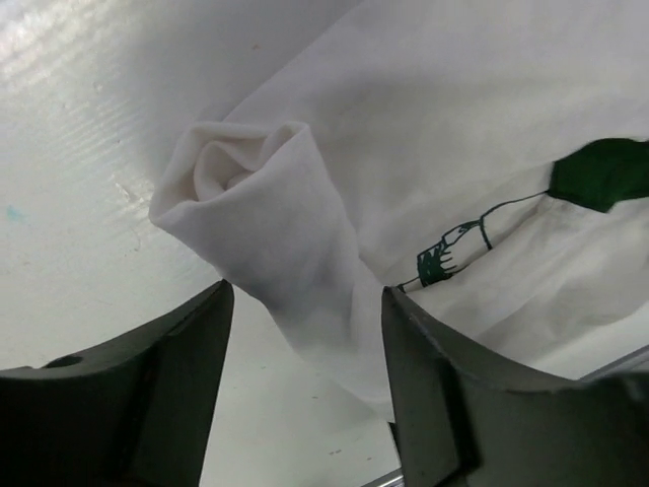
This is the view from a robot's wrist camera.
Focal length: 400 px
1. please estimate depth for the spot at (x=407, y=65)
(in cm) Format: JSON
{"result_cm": 13.5}
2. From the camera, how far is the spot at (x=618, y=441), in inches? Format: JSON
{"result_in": 1.3}
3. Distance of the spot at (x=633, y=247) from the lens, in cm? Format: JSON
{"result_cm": 23.6}
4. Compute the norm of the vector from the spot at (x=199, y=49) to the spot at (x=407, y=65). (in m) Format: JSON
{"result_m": 0.069}
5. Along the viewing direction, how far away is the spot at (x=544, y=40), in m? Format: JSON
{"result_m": 0.140}
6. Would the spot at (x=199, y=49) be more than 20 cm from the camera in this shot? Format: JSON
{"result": false}
